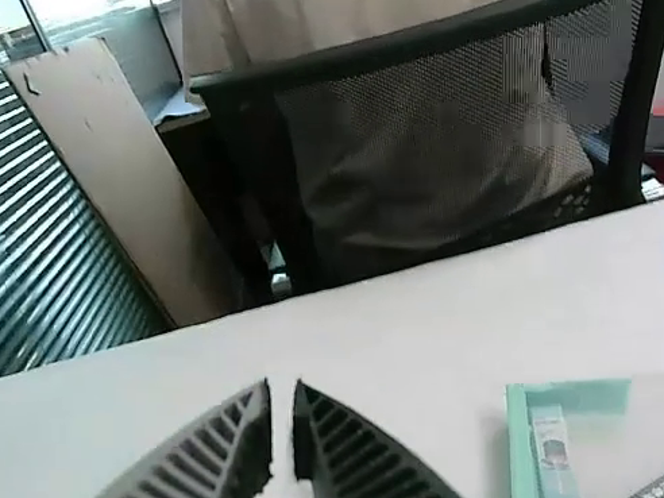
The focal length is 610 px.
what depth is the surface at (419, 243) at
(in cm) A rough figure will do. 76
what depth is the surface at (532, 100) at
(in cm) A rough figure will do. 67
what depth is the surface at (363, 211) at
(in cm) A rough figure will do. 74
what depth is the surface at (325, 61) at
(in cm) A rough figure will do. 61
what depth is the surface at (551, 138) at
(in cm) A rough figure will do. 70
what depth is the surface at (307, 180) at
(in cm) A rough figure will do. 73
